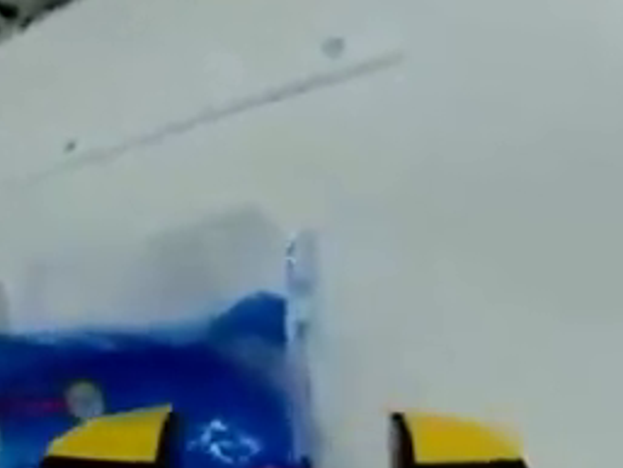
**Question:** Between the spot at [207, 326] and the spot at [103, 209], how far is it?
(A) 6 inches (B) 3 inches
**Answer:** (A)

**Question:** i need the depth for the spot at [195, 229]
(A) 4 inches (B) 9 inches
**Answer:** (B)

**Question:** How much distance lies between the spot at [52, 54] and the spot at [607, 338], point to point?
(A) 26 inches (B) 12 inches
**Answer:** (A)

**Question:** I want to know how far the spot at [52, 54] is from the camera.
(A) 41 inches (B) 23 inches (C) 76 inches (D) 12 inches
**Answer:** (B)

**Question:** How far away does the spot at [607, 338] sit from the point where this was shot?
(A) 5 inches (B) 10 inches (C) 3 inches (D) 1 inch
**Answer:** (A)

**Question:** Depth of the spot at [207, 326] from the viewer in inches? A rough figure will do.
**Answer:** 6 inches.

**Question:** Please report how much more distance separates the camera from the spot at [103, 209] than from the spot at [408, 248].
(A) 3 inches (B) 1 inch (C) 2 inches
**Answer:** (A)

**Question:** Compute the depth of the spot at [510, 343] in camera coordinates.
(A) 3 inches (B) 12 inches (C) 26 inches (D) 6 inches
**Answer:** (D)

